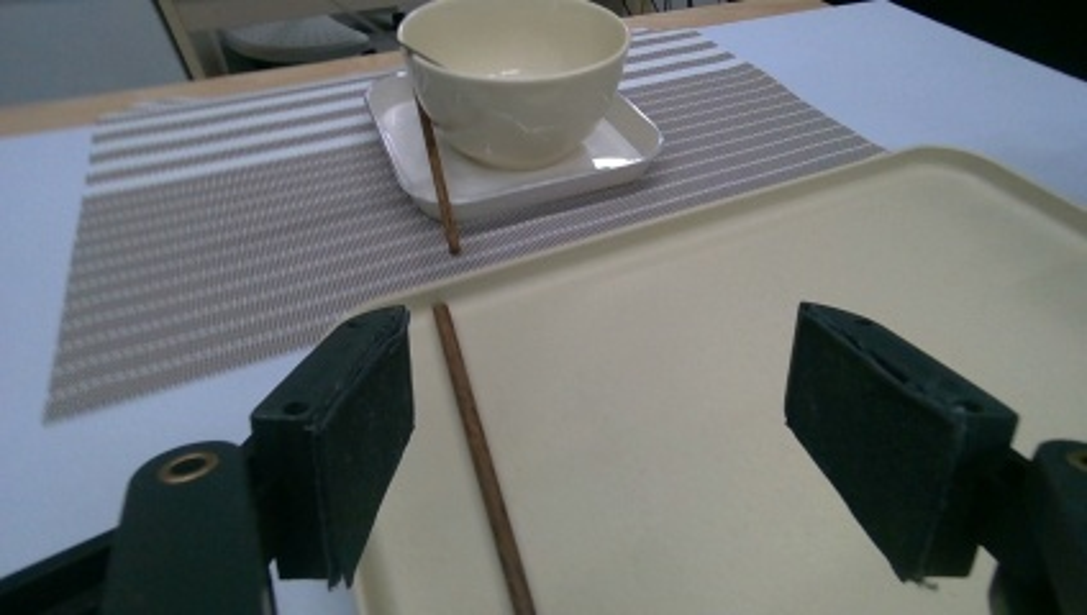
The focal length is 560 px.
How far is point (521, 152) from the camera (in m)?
0.292
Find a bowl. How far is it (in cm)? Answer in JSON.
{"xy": [514, 93], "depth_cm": 25.5}
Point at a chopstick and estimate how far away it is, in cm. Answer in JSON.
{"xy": [447, 331], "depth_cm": 22.8}
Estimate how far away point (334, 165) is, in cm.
32.2
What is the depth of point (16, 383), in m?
0.213
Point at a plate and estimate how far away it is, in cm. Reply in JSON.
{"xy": [493, 193], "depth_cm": 28.1}
